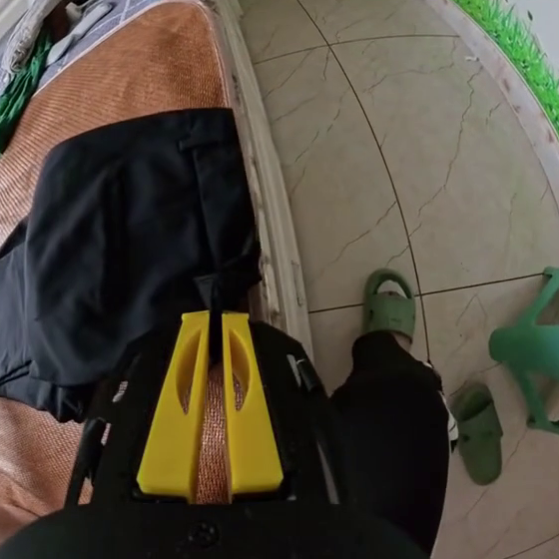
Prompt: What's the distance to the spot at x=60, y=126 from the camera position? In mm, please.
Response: 530 mm.

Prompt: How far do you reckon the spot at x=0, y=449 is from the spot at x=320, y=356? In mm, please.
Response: 1102 mm.

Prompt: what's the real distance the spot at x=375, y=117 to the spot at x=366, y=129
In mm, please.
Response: 88 mm.

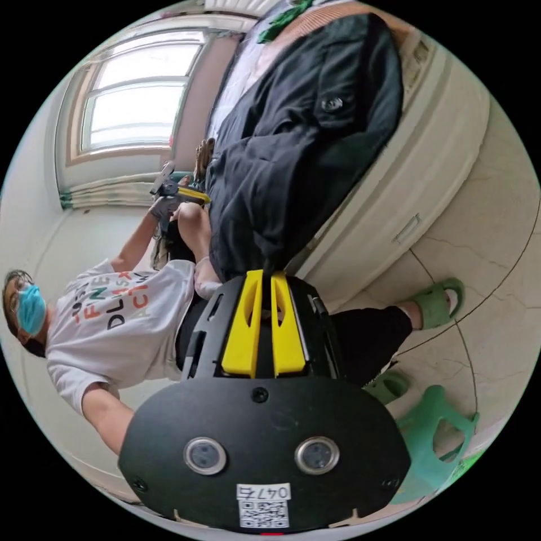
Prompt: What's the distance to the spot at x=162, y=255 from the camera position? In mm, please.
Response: 1211 mm.

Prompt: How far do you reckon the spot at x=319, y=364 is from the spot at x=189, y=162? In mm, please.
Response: 3669 mm.

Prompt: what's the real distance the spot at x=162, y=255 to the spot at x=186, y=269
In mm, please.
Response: 796 mm.

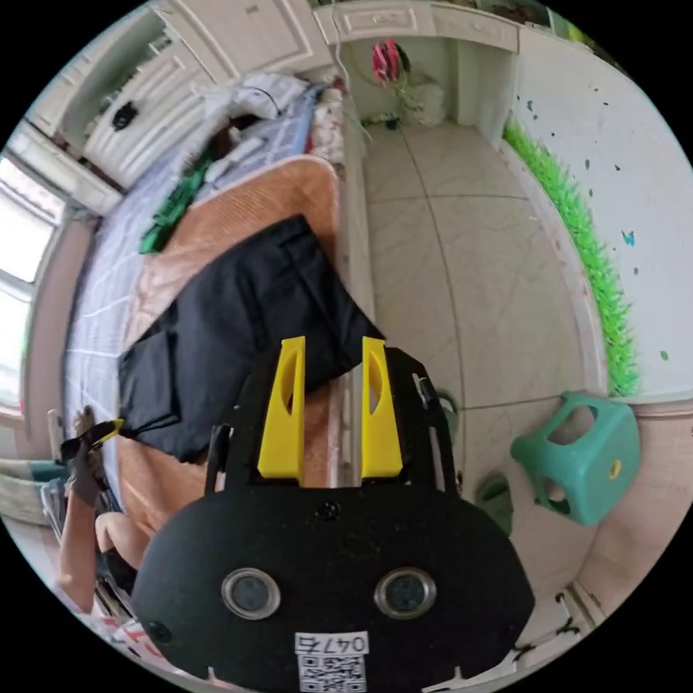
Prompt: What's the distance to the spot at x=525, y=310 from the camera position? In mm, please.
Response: 977 mm.

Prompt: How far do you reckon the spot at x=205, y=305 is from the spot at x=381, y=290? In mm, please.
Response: 925 mm.

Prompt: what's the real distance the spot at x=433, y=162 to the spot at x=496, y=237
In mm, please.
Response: 873 mm.

